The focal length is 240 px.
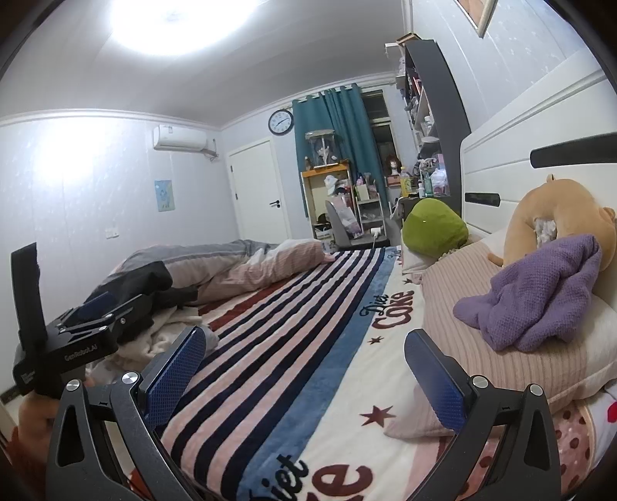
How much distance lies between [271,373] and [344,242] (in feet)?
5.781

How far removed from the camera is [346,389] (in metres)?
0.418

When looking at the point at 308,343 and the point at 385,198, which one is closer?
the point at 308,343

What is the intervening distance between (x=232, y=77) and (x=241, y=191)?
200.1 cm

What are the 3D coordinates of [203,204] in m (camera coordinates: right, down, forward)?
(-1.546, -0.879, 3.362)

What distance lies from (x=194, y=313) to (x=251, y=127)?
378.6 cm

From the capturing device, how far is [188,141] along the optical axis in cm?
289.2

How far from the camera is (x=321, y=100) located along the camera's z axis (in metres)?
2.894

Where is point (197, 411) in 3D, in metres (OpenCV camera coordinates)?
(-0.221, 0.311, 0.382)

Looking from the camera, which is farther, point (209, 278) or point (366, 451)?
point (209, 278)

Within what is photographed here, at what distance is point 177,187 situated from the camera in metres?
2.892

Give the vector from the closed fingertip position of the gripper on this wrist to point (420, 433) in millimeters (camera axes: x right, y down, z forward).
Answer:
(169, 216, 120)

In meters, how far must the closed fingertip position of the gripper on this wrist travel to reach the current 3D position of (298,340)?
0.549

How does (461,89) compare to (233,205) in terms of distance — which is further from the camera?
(233,205)

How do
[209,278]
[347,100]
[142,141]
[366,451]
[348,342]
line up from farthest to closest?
1. [347,100]
2. [142,141]
3. [209,278]
4. [348,342]
5. [366,451]

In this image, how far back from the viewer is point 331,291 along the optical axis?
37.77 inches

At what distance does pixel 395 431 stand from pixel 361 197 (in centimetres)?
295.6

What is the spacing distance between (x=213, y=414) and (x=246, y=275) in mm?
760

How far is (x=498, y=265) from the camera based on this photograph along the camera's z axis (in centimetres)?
52.4

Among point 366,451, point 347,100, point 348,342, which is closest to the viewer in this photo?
point 366,451

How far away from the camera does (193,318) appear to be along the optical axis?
1.874 ft

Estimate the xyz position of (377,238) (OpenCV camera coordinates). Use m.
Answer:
(0.676, -0.214, 2.120)

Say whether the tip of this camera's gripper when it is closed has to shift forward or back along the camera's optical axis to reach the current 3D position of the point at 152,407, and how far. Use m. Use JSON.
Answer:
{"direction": "back", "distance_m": 0.066}

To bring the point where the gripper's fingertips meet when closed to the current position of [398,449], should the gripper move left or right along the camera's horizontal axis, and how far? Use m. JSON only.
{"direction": "right", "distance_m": 0.140}

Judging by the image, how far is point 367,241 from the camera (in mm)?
2074

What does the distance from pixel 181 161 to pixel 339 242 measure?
2.615 metres

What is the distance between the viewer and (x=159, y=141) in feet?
7.967
